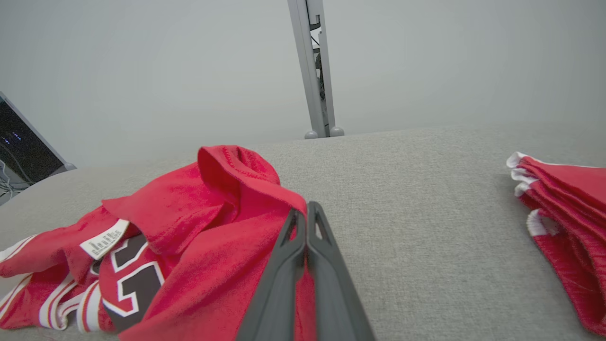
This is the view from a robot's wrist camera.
> Estimate, in the real 3D scene, the distance from the surface at (496, 253) to the surface at (116, 126). [centimetres] Answer in JSON.
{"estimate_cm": 99.0}
> From where this photo was taken, how far away is the surface at (116, 126) in centimetres? Answer in JSON.
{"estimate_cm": 75.5}
> Find the distance between the surface at (548, 159) and the camera. [centimetres] Answer in JSON.
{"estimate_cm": 24.8}
> How far is the surface at (496, 253) from me, looking through this camera in centimetres? Answer in JSON.
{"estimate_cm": 17.5}
> Please tell me the depth of the surface at (423, 31) as seen from the camera. [centimetres] Answer in JSON.
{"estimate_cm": 48.8}
> If I'm looking through this camera, how far away is the surface at (365, 264) in centimetres? Answer in JSON.
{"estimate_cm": 18.6}
